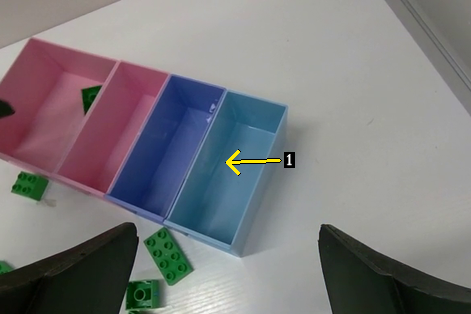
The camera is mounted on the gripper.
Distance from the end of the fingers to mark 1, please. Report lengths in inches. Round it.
10
